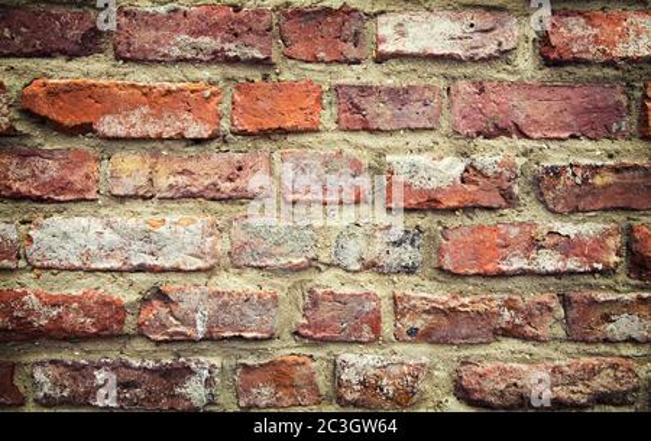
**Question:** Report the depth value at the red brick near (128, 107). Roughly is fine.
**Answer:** approximately 894 millimetres

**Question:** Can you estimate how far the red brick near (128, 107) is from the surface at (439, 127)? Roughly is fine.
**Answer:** approximately 361 millimetres

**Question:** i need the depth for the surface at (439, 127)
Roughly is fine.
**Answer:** approximately 913 millimetres

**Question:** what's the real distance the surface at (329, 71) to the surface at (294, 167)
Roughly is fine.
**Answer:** approximately 118 millimetres

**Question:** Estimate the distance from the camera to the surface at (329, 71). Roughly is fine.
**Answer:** approximately 906 millimetres

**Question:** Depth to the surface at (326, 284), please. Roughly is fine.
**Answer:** approximately 916 millimetres

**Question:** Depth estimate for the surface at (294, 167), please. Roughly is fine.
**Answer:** approximately 909 millimetres

